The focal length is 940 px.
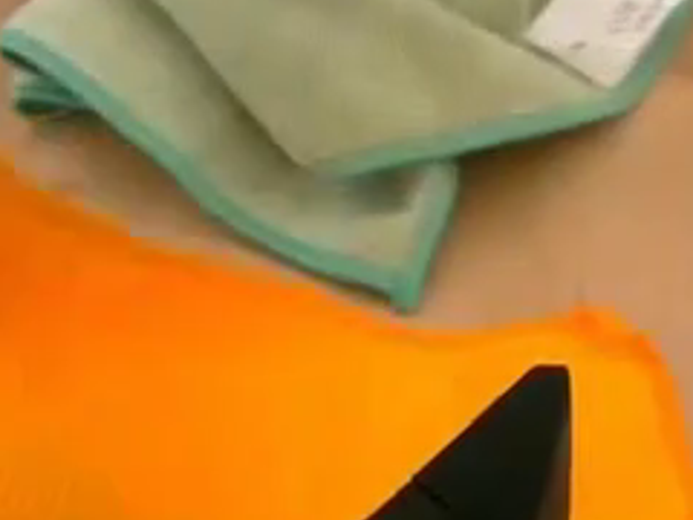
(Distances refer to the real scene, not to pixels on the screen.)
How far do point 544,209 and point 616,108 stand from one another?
43 mm

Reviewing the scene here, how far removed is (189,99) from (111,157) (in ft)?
0.132

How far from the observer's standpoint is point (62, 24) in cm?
29.5

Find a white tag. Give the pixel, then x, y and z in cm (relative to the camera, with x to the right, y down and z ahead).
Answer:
(610, 10), at (8.4, -8.1, 29.0)

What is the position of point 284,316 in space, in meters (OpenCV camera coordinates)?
(-0.014, 0.014, 0.245)

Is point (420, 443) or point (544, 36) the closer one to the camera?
point (420, 443)

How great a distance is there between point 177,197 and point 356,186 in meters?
0.057

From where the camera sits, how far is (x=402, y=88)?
0.250 meters

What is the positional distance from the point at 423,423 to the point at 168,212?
0.108 metres

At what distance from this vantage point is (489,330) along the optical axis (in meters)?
0.236

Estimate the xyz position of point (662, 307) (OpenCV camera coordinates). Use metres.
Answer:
(0.081, 0.012, 0.230)

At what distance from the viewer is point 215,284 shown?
25.0 centimetres

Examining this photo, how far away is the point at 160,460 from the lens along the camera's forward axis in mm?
223

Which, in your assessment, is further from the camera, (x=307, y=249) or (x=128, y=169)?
(x=128, y=169)

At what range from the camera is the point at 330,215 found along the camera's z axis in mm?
264

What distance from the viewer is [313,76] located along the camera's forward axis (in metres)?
0.255

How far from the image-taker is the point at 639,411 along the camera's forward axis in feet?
0.684

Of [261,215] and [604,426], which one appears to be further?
[261,215]
